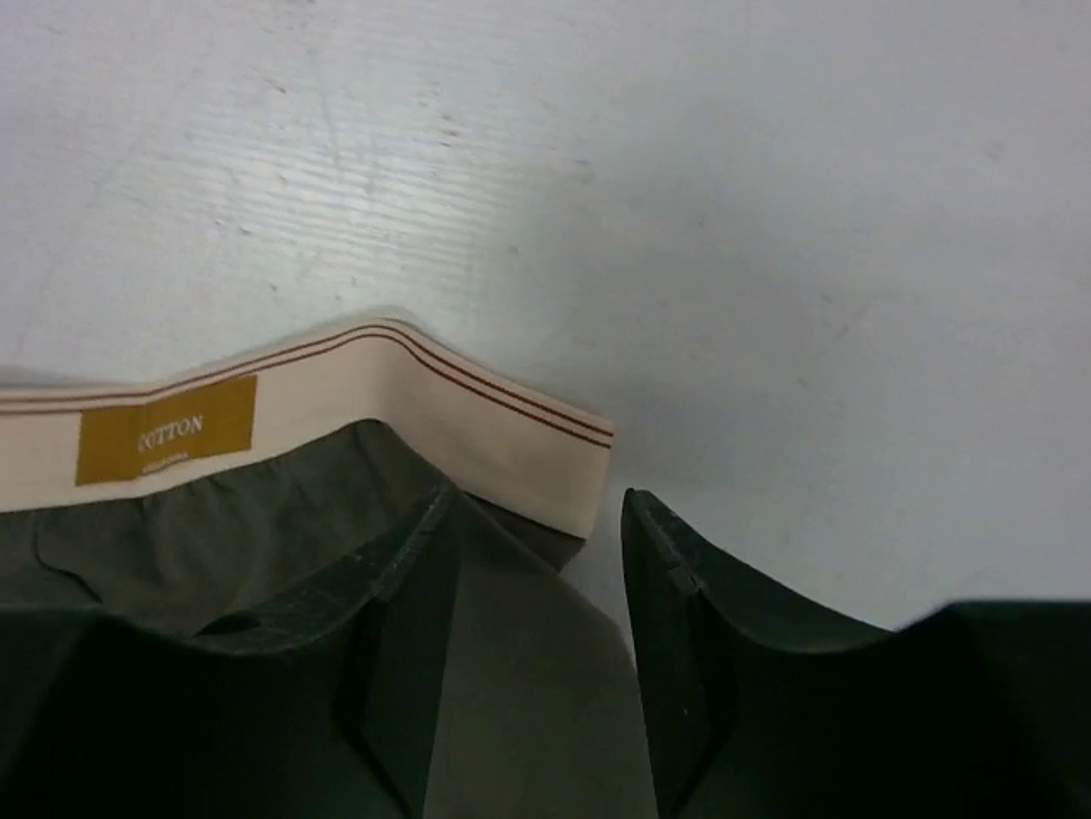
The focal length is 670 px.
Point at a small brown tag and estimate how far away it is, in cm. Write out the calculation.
Pixel: (126, 442)
Opposite edges: (79, 451), (253, 414)
Size in pixels = √((253 − 79)² + (451 − 414)²) = 178 px
True size ≈ 5.0 cm
Distance from the camera = focal length × true size ÷ size in pixels = 670 × 5.0 ÷ 178 = 18.8 cm
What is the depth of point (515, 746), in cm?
20.1
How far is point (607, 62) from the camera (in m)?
0.17
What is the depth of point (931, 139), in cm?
18.2
